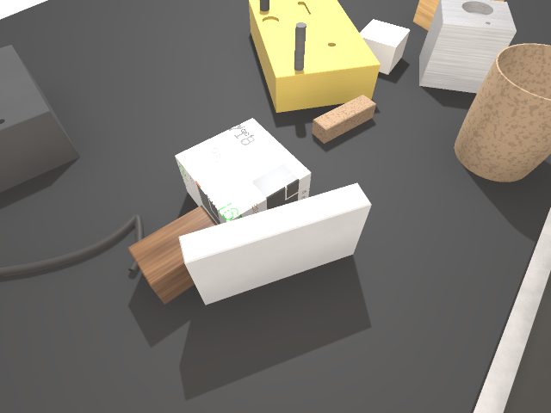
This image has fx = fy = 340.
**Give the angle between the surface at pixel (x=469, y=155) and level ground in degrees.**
84 degrees.

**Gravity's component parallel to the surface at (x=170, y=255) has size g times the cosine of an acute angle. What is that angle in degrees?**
90 degrees.

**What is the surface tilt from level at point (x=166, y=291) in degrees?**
90 degrees.

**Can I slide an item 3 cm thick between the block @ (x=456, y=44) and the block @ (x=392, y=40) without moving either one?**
No.

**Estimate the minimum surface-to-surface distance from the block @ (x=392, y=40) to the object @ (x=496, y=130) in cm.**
10 cm.

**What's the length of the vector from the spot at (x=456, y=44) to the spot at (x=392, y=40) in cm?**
6 cm.

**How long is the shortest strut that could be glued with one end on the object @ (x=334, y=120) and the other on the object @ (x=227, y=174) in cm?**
6 cm.

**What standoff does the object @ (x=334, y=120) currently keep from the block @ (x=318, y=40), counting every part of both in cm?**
1 cm.

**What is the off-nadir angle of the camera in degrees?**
36 degrees.

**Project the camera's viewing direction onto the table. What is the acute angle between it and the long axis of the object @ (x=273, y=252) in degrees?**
71 degrees.

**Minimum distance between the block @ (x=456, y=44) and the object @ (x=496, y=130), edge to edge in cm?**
5 cm.

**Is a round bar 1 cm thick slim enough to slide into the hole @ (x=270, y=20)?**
Yes.

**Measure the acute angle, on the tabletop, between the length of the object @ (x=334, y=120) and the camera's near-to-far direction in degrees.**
55 degrees.

